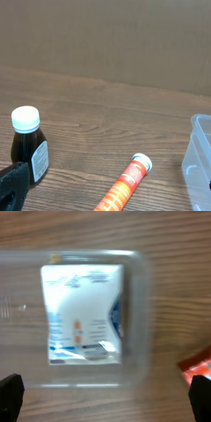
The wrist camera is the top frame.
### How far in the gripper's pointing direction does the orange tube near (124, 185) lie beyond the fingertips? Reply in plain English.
108 mm or so.

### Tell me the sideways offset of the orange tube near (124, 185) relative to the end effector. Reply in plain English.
8 mm right, approximately.

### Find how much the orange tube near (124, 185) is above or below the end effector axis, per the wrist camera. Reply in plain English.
About 131 mm down.

